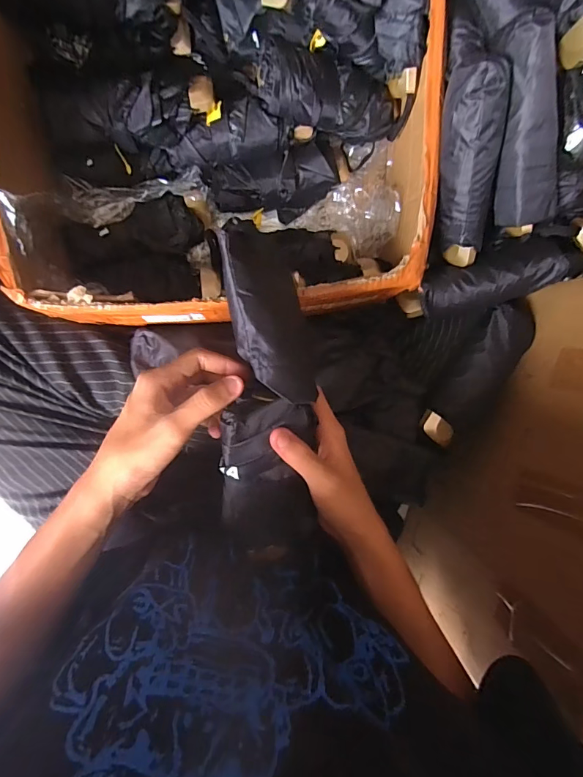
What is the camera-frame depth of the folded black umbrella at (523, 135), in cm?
36.5
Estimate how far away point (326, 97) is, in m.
0.422
